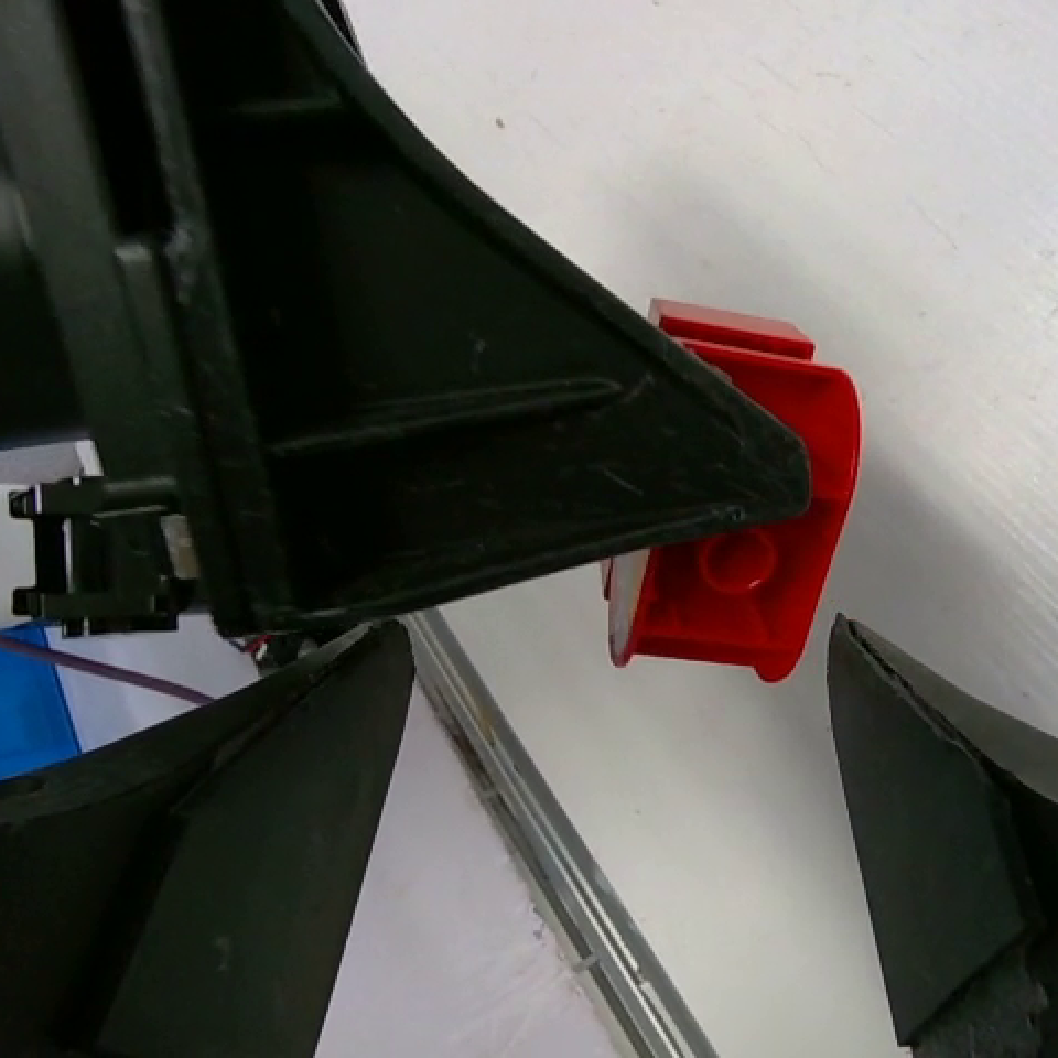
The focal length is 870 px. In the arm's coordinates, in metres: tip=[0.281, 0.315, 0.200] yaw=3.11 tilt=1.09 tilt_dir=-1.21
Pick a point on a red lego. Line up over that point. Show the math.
Red lego: at (735, 596)
Where the gripper would land: (634, 637)
Offset right in the picture ≈ 0.014 m
Offset up in the picture ≈ 0.006 m
Picture right, in the arm's axes = (cos(yaw), sin(yaw)) = (cos(3.11), sin(3.11)) = (-1.000, 0.032)
Picture up, in the arm's axes = (-sin(yaw), cos(yaw)) = (-0.032, -1.000)
Move = offset right * picture right + offset up * picture up = 0.014 * (-1.000, 0.032) + 0.006 * (-0.032, -1.000) = (-0.014, -0.006) m
Target = tip + move = (0.281, 0.315) + (-0.014, -0.006) = (0.267, 0.309) m
Distance to move = sqrt((-0.014)^2 + (-0.006)^2) = 0.015 m
Lined up already (within 0.02 m)? 0.015 < 0.02, so yes
